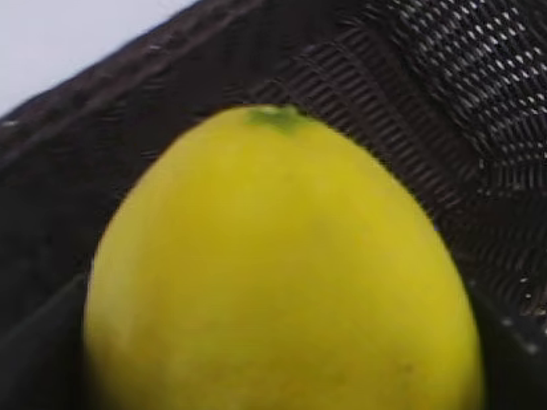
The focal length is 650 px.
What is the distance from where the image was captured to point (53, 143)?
26.9 cm

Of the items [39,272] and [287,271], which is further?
[39,272]

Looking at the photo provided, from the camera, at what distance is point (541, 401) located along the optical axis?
0.272ft

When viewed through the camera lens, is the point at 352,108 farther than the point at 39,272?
Yes

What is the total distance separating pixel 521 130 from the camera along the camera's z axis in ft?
1.264

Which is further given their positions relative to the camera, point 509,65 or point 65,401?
point 509,65

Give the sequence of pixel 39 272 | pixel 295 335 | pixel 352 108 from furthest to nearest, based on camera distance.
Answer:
pixel 352 108, pixel 39 272, pixel 295 335

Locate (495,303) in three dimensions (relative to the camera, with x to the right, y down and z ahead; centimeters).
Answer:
(3.5, 1.5, 10.6)

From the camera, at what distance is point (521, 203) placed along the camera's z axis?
0.379 meters

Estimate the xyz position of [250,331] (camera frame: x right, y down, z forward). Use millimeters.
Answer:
(-3, 16, 88)

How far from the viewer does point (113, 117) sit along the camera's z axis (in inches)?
11.07

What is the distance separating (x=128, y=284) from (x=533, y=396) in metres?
0.056

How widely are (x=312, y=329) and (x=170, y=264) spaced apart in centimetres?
2.2

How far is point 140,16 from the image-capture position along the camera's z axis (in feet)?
1.195

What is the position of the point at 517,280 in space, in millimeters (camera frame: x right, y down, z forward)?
(121, 37, 332)

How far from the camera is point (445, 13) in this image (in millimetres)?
375

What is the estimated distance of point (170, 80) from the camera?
0.946 ft

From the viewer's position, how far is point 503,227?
374 mm

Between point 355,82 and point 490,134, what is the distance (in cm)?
8.8

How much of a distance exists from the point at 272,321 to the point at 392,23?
1.123ft

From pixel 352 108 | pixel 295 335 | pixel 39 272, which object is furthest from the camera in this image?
pixel 352 108
